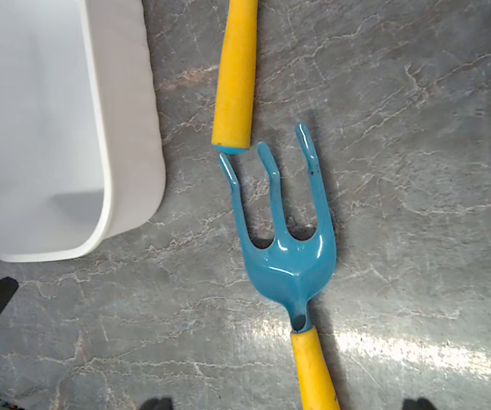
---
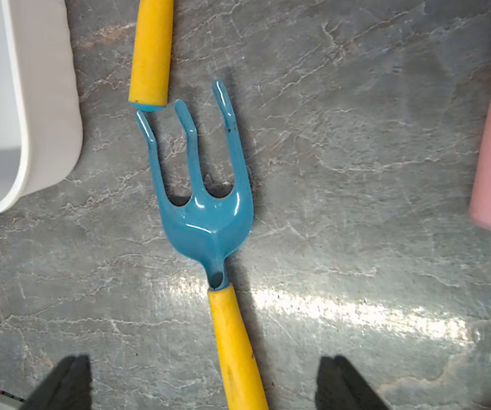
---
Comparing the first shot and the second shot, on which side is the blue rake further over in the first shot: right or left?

Right

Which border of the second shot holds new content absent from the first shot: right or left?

Right

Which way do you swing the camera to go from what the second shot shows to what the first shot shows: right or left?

Left

